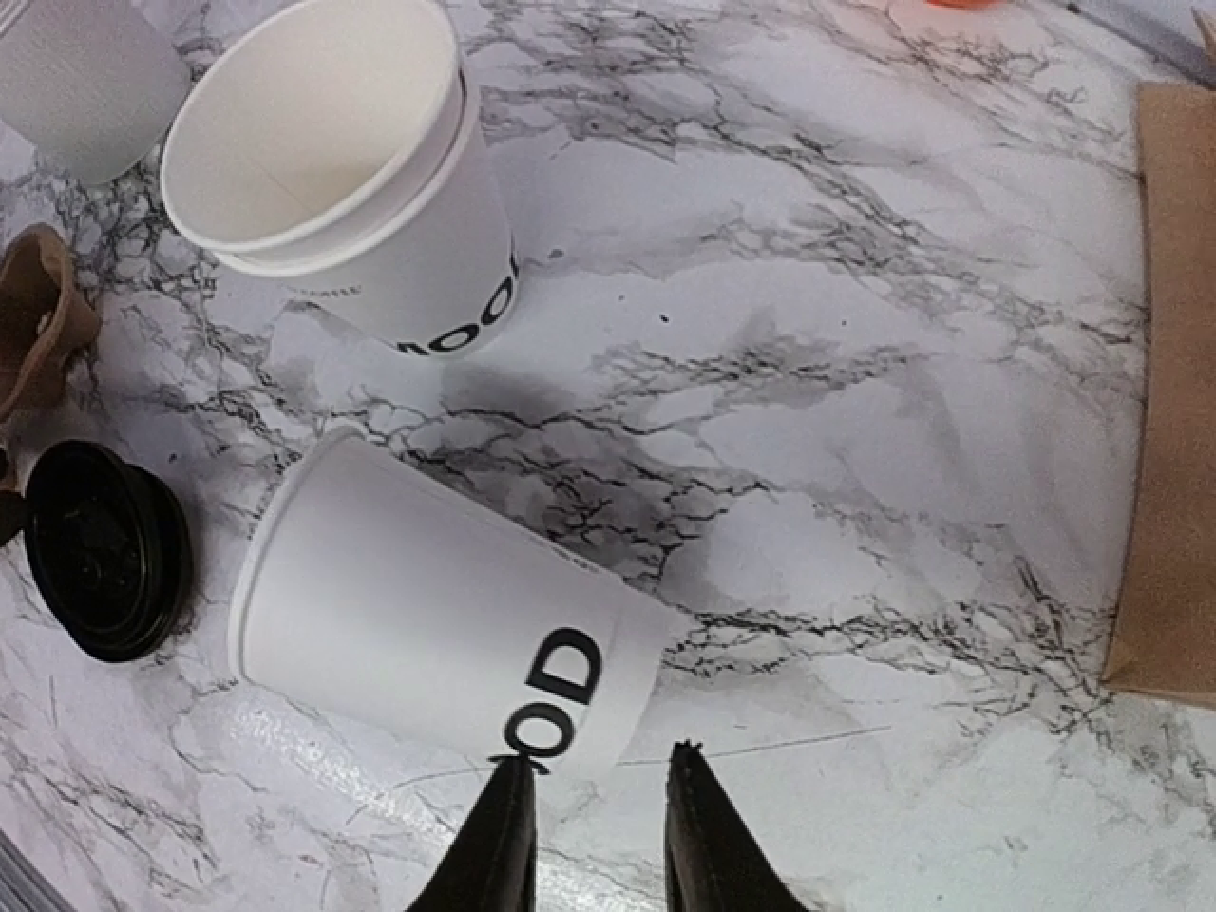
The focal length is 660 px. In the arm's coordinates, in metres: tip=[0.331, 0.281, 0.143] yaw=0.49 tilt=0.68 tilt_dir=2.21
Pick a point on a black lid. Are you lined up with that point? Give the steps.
Black lid: pixel (107, 540)
Where the gripper would land if lowered vertically: (631, 704)
Offset right in the image ≈ -0.231 m
Offset up in the image ≈ 0.046 m
Image right, in the arm's axes = (cos(yaw), sin(yaw)) = (cos(0.49), sin(0.49)) = (0.882, 0.471)
Image up, in the arm's axes = (-sin(yaw), cos(yaw)) = (-0.471, 0.882)
Move = offset right × image right + offset up × image up = -0.231 × (0.882, 0.471) + 0.046 × (-0.471, 0.882) = (-0.225, -0.068) m
Goal = tip + move = (0.331, 0.281) + (-0.225, -0.068) = (0.106, 0.213) m
Length of the move = √((-0.225)² + (-0.068)²) = 0.235 m
Lined up (within 0.02 m)? 0.235 ≥ 0.02, so no
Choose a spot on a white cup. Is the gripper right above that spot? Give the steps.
White cup: pixel (394, 607)
Where the gripper would land if lowered vertically: (631, 704)
Offset right in the image ≈ -0.055 m
Offset up in the image ≈ 0.027 m
Image right, in the arm's axes = (cos(yaw), sin(yaw)) = (cos(0.49), sin(0.49)) = (0.882, 0.471)
Image up, in the arm's axes = (-sin(yaw), cos(yaw)) = (-0.471, 0.882)
Move = offset right × image right + offset up × image up = -0.055 × (0.882, 0.471) + 0.027 × (-0.471, 0.882) = (-0.061, -0.002) m
Goal = tip + move = (0.331, 0.281) + (-0.061, -0.002) = (0.270, 0.279) m
Length of the move = √((-0.061)² + (-0.002)²) = 0.061 m
Lined up (within 0.02 m)? 0.061 ≥ 0.02, so no
